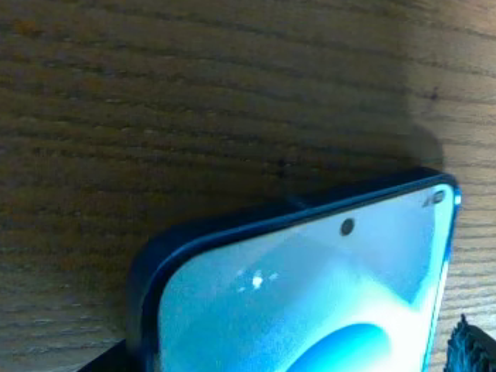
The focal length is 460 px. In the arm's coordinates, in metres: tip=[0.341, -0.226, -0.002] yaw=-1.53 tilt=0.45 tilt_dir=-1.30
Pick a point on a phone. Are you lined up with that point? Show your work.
Phone: at (286, 292)
Going straight down, the gripper lands at: (305, 348)
Error right in the image ≈ -0.006 m
Error up in the image ≈ 0.019 m
Image right, in the arm's axes = (cos(yaw), sin(yaw)) = (cos(-1.53), sin(-1.53)) = (0.041, -0.999)
Image up, in the arm's axes = (-sin(yaw), cos(yaw)) = (0.999, 0.041)
Move = error right × image right + error up × image up = -0.006 × (0.041, -0.999) + 0.019 × (0.999, 0.041) = (0.019, 0.007) m
Target = tip + move = (0.341, -0.226) + (0.019, 0.007) = (0.360, -0.219) m
Length of the move = √(0.019² + 0.007²) = 0.02025 m
Lined up (within 0.02 m)? 0.02025 ≥ 0.02, so no
